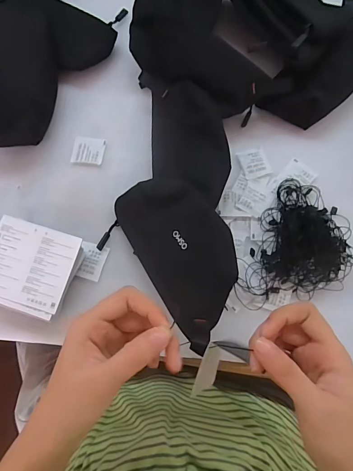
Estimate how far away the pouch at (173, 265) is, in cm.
35.0
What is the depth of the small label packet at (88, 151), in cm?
44.4
